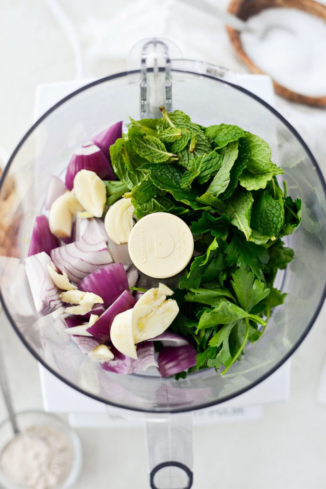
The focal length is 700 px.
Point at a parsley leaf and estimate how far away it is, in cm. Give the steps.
Position in the image: (248, 289)
Endpoints: (237, 270), (256, 303)
Span in the image = √((256 - 237)² + (303 - 270)²) = 38 px
Actual span ≈ 2.7 cm
Depth = focal length × actual span / span in the image = 700 × 2.7 / 38 = 49.7 cm
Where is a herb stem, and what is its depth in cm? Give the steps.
Position in the image: (240, 348)
Endpoints: (223, 375), (248, 319)
Span in the image = √((248 - 223)² + (375 - 319)²) = 61 px
Actual span ≈ 4.3 cm
Depth = focal length × actual span / span in the image = 700 × 4.3 / 61 = 49.3 cm
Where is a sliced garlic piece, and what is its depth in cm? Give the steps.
Position in the image: (153, 314)
Endpoints: (135, 342), (169, 289)
Span in the image = √((169 - 135)² + (342 - 289)²) = 63 px
Actual span ≈ 4.5 cm
Depth = focal length × actual span / span in the image = 700 × 4.5 / 63 = 50.0 cm
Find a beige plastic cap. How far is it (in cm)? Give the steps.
Position in the image: (160, 245)
Endpoints: (155, 278), (166, 212)
Span in the image = √((166 - 155)² + (278 - 212)²) = 67 px
Actual span ≈ 4.7 cm
Depth = focal length × actual span / span in the image = 700 × 4.7 / 67 = 49.1 cm
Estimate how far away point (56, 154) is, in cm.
55.6
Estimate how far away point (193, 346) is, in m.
0.531
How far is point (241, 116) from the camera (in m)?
0.533
